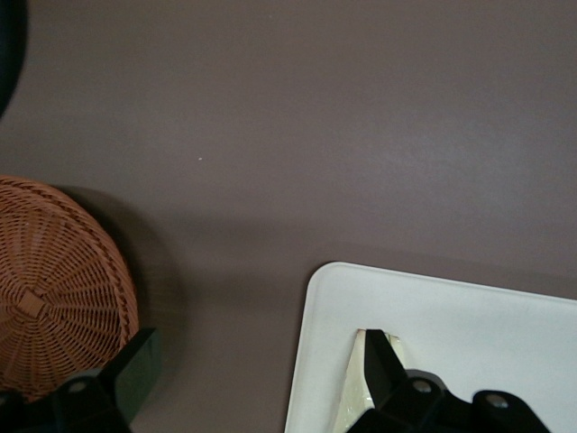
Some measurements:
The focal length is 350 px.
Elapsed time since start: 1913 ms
<question>How far does the basket at x=59, y=289 lie from the point of view of this shot? Roughly is fine.</question>
<answer>~0.40 metres</answer>
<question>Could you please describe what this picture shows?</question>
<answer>The picture shows a plain grey-brown surface with part of a round woven wicker item on the left, a white tray-like object with a pale item on it at the lower right, and dark gripper fingers along the bottom edge.</answer>
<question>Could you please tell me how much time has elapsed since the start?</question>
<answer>The elapsed time since the start is 1913 ms.</answer>
<question>how far away is pixel x=34, y=43 from the camera in this shot
Roughly is fine.</question>
<answer>~0.39 metres</answer>
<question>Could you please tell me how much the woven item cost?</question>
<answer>I'm sorry, but I can't tell its price from the photo.</answer>
